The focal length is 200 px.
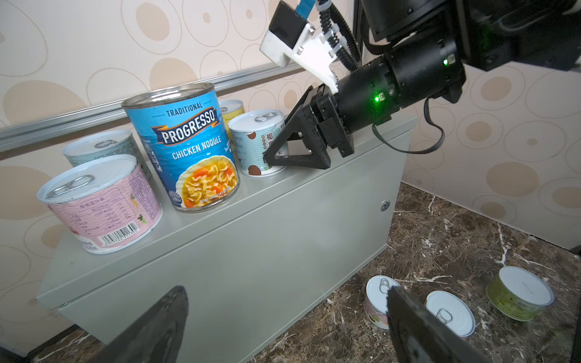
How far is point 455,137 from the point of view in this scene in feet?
2.149

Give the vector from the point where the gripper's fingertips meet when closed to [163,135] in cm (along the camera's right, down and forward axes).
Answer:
(-10.8, -8.9, 8.4)

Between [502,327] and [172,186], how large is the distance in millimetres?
634

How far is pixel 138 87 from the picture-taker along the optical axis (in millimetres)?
434

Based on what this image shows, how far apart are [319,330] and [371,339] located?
4.14 inches

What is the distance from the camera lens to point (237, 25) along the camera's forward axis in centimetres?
51.0

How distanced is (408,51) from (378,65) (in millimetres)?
26

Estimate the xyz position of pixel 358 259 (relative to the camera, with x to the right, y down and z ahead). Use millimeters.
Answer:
(172, 180, 495)

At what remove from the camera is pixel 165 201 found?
251mm

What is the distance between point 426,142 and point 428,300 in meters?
0.517

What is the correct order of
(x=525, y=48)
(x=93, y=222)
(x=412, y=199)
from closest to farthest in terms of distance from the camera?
(x=525, y=48) < (x=93, y=222) < (x=412, y=199)

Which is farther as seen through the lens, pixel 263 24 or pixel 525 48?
pixel 263 24

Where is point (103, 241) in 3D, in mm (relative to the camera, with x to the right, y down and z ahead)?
(-170, 52, 186)

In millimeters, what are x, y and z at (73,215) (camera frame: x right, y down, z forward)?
(-181, 27, 170)

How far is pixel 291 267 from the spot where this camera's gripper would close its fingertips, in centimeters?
27.3

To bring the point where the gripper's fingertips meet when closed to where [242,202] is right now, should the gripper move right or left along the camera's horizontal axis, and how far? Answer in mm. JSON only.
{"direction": "left", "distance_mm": 53}

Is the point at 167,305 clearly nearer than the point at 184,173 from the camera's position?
Yes

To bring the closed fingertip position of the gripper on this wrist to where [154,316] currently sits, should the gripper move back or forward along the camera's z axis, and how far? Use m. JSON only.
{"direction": "back", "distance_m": 0.021}

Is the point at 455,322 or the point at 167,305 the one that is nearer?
the point at 167,305

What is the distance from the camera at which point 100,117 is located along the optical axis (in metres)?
0.392

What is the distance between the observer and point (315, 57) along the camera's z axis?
19.9cm

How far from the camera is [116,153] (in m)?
0.254

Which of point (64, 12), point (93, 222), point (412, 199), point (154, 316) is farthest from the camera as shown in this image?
point (412, 199)

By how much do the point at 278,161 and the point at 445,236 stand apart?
589 millimetres

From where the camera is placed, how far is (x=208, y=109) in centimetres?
19.2

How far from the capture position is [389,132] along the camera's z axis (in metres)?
0.344

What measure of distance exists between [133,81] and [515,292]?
86.3 centimetres
